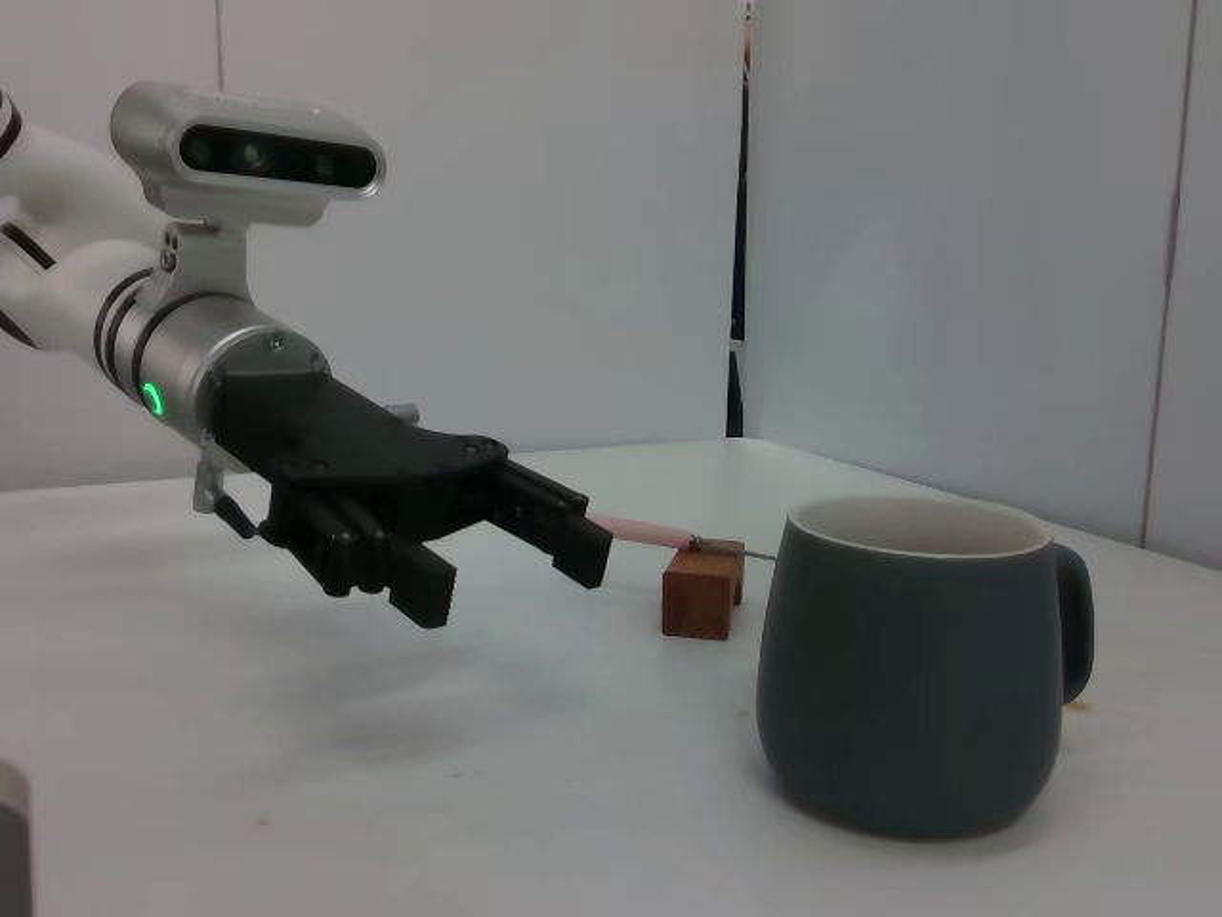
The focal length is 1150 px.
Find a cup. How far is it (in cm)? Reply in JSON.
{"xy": [927, 648], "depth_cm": 32.4}
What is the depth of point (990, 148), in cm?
75.8
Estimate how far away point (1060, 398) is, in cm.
72.8
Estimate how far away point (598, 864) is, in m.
0.33
